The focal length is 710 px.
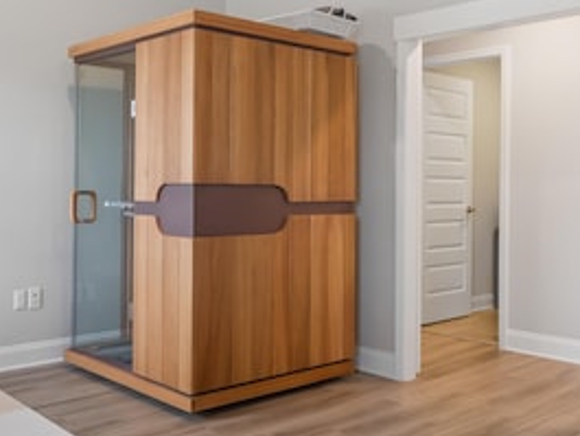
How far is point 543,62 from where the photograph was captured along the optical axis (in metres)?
5.24

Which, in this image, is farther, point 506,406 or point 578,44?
point 578,44

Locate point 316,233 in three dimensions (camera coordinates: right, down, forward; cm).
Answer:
(15, 8, 425)

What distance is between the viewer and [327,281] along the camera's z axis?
14.2 ft

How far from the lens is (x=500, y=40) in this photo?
5.46 metres

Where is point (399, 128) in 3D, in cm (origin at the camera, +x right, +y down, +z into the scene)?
(68, -57, 444)

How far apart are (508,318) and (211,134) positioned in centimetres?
291

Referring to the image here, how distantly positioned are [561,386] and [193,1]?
12.0 ft

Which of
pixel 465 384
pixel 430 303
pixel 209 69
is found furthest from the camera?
pixel 430 303

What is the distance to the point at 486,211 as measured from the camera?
6919 millimetres

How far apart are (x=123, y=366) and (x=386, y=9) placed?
2.71 m

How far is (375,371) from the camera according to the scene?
15.2 feet

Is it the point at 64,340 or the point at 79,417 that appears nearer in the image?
the point at 79,417

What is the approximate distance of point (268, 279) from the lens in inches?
157

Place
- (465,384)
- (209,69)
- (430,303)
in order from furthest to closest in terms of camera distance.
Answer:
(430,303) > (465,384) > (209,69)

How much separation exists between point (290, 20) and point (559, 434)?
264 centimetres

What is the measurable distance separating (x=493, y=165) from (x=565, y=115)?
179 cm

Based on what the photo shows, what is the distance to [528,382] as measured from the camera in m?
4.53

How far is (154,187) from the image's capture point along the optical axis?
12.6ft

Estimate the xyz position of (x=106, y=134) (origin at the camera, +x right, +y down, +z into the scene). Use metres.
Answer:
(-1.18, -0.54, 4.40)

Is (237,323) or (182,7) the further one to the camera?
(182,7)

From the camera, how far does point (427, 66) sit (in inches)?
238

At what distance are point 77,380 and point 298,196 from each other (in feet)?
5.67
